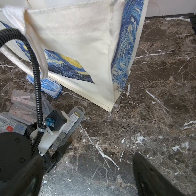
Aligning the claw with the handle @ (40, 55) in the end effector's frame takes 67 mm left and 68 mm up.
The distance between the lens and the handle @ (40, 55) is 151 mm.
